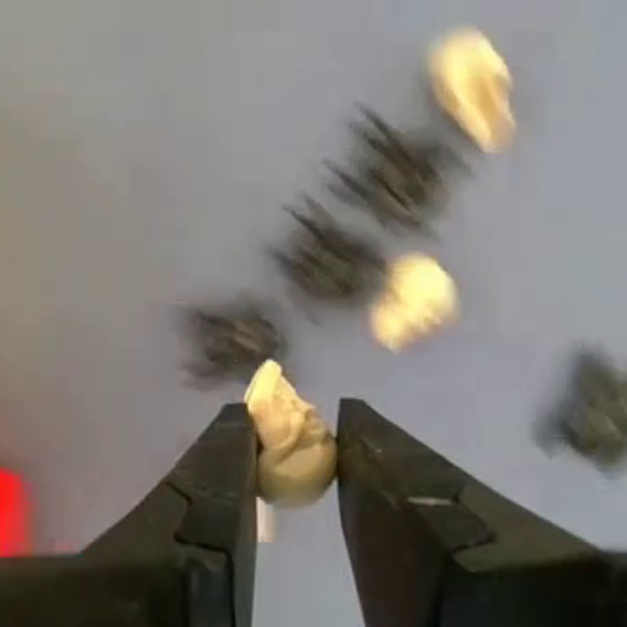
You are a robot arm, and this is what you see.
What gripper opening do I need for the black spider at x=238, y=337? approximately 3 centimetres
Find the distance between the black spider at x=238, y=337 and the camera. approximately 18 centimetres
